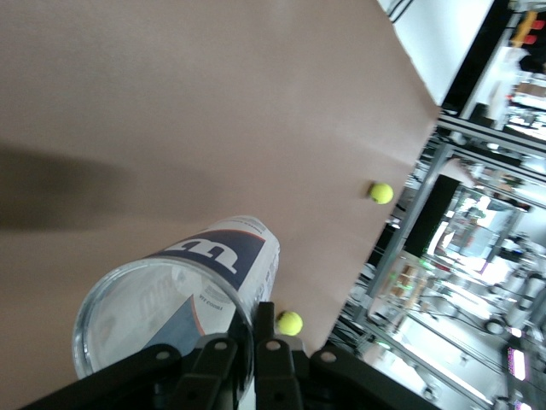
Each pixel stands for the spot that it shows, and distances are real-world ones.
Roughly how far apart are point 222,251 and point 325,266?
92.9cm

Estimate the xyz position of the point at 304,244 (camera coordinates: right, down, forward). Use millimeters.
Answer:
(73, 92, 845)

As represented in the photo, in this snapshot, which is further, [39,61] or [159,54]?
[159,54]

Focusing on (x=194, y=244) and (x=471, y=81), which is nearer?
(x=194, y=244)

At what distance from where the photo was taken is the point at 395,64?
77.9cm

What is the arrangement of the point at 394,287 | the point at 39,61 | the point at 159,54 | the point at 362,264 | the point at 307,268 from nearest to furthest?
the point at 39,61, the point at 159,54, the point at 307,268, the point at 362,264, the point at 394,287

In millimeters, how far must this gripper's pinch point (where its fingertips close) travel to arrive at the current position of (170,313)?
59

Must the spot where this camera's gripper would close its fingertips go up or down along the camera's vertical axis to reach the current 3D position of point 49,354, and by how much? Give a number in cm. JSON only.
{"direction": "down", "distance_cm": 11.7}

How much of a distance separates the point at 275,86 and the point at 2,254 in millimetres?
392

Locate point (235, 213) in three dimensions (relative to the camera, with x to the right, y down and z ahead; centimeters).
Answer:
(-6.8, 0.9, 56.8)

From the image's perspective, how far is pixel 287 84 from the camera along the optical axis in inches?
20.35

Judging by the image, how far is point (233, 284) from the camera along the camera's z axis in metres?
0.14

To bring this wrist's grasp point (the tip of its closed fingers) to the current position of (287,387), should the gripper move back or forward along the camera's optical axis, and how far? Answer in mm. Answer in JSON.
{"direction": "back", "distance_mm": 73}

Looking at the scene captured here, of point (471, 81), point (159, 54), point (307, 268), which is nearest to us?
point (159, 54)

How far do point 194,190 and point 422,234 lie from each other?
1.71m

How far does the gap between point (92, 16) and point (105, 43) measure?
2.2 centimetres

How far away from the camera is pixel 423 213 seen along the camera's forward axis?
187.9cm

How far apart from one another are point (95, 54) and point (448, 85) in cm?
125.7

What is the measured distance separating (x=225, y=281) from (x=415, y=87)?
3.282 ft

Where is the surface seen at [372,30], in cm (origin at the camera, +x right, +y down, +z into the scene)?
(18.7, -34.4, 63.3)

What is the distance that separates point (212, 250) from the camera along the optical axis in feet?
0.51

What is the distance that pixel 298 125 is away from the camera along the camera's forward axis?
23.18 inches

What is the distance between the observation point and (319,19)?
1.650 ft

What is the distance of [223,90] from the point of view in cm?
42.5

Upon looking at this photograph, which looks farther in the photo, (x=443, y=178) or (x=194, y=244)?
(x=443, y=178)

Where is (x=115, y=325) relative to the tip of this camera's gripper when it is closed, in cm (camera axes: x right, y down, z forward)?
(-7.2, -0.3, 0.4)

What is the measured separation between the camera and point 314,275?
1006 mm
